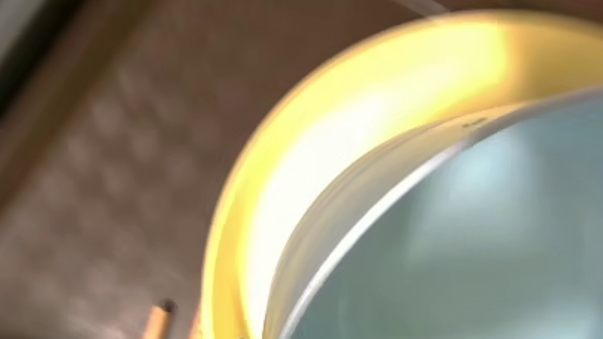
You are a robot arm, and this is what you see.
(1) Need the closer of the light blue bowl at (x=527, y=281) and the yellow plate at (x=380, y=133) to the camera.
Solution: The light blue bowl.
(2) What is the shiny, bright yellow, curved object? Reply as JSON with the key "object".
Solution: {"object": "a round dish, such as a plate or bowl"}
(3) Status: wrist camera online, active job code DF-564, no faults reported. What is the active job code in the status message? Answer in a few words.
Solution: DF-564
(4) distance from the yellow plate at (x=380, y=133) to the light blue bowl at (x=527, y=281)?
Solution: Approximately 6.8 centimetres.
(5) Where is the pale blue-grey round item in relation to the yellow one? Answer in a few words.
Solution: In or on the yellow one
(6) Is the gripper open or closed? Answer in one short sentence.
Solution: I can't tell, because the gripper's jaws can't be clearly made out in this photo.
